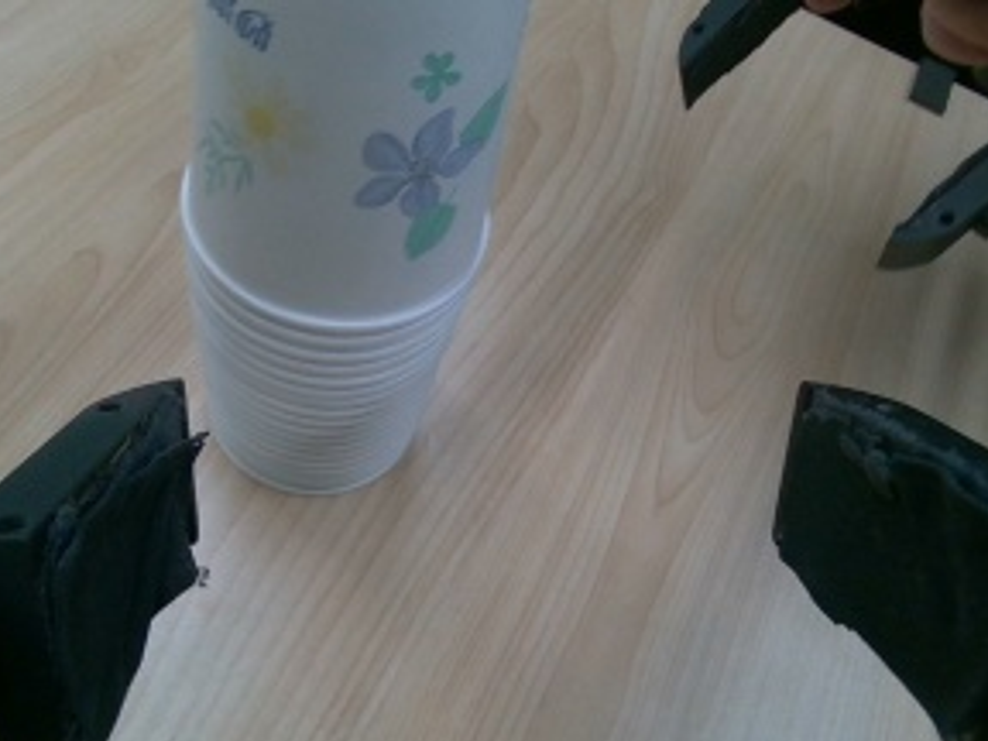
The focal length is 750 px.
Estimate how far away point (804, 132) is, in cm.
37.9
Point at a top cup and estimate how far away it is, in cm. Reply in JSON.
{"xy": [355, 94], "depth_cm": 11.7}
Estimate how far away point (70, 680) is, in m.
0.069
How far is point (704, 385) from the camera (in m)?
0.289
